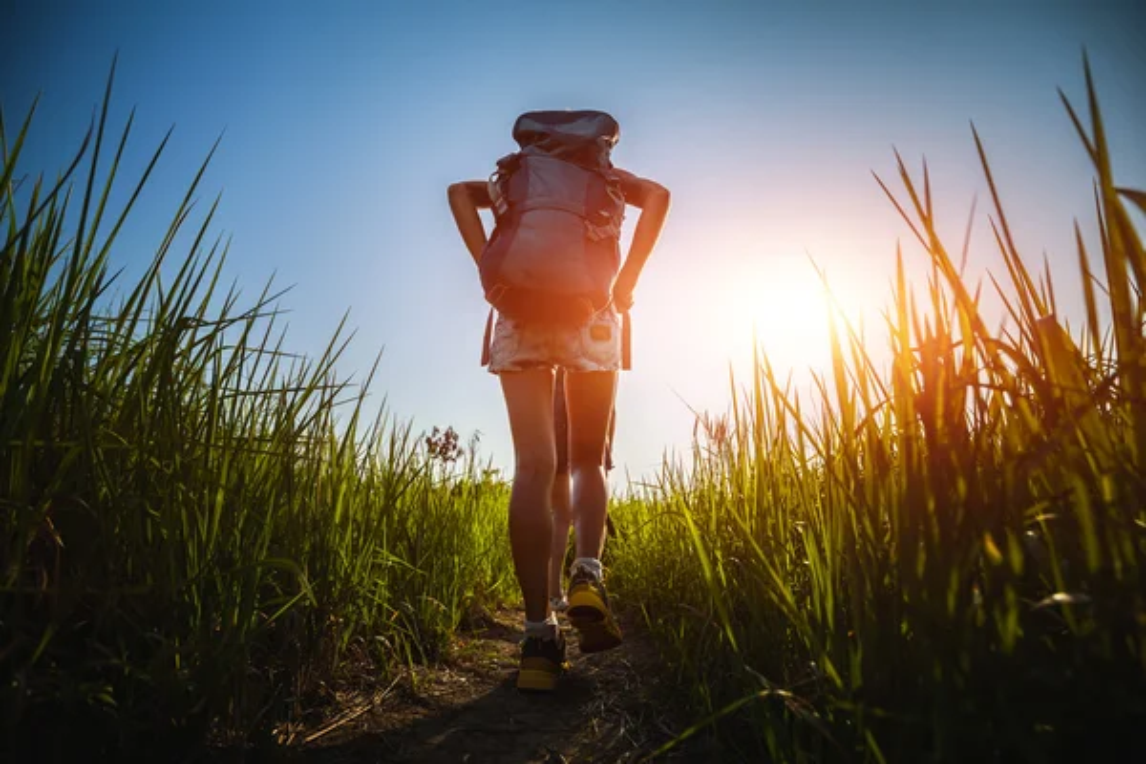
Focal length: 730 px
(1) What is the distance between the camera and point column 539, row 352? Answer in meters. Just the number.
Solution: 2.1
(2) distance camera the hiking shoe at pixel column 591, row 614
Answer in meters. Just the number.
Solution: 1.9
(3) Calculate the distance from point column 84, row 512 to the backpack at pixel column 554, row 220. Answer in meters. Just the number.
Solution: 1.4
(4) Tell me the distance between the woman hiker at pixel column 547, row 354 and the hiking shoe at pixel column 591, row 614. Answer in meters. Just the number.
Solution: 0.7
(5) Let me know the depth of point column 84, row 512. Answer in meters. Just the number.
Solution: 1.1
(6) Point column 77, row 466 is how far from point column 539, row 352? Answer in meters. Just the number.
Solution: 1.2
(7) What's the depth of the backpack at pixel column 554, row 220 in this frame? Answer in meters. Just the number.
Solution: 2.1
